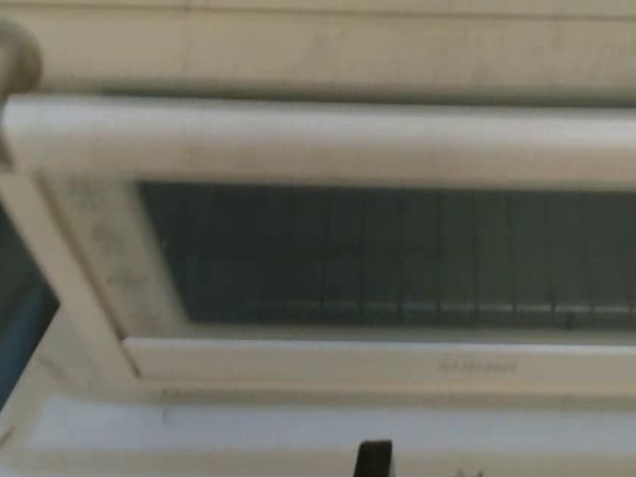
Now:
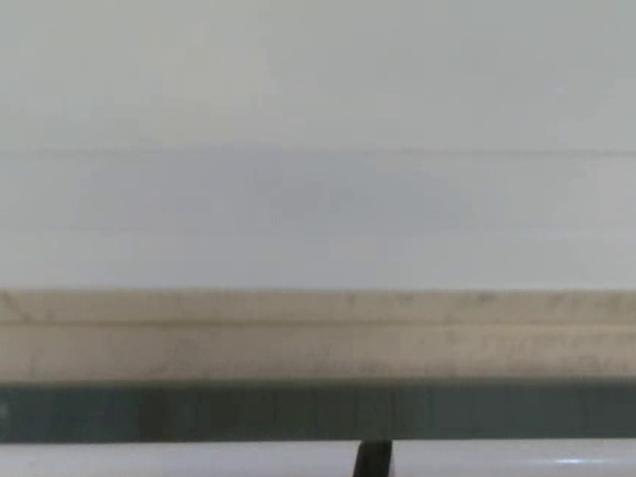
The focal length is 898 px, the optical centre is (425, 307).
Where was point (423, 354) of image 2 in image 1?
[530, 57]
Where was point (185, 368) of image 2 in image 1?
[316, 70]
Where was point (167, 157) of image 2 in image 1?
out of view
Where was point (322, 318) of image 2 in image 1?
[443, 11]
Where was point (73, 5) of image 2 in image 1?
out of view
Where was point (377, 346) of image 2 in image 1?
[489, 47]
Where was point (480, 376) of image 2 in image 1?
[580, 87]
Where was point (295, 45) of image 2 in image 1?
out of view
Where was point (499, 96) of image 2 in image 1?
out of view
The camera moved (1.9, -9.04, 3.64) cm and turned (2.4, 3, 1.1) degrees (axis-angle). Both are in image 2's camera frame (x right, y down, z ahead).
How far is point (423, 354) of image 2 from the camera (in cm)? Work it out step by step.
In image 1: (530, 57)
Lens distortion: small
With the camera's turn undone = (530, 57) rotated by (-2.4, -3, -1.1) degrees = (477, 97)
Shift in y = 97 - 354 = -257 px
Pixels from centre = 97 - 307 = -210 px
Depth = (focal length · move down - pixels from centre · move ahead) / shift = (898 · (-9.04) - (-210) · 3.64) / (-257) = (-8117.92 - (-764.4)) / (-257) = -7353.52 / (-257) = 28.6 cm
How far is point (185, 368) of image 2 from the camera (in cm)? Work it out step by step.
In image 1: (316, 70)
Lens distortion: small
With the camera's turn undone = (316, 70) rotated by (-2.4, -3, -1.1) degrees = (265, 111)
Shift in y = 111 - 368 = -257 px
Pixels from centre = 111 - 307 = -196 px
Depth = (focal length · move down - pixels from centre · move ahead) / shift = (898 · (-9.04) - (-196) · 3.64) / (-257) = (-8117.92 - (-713.44)) / (-257) = -7404.48 / (-257) = 28.8 cm
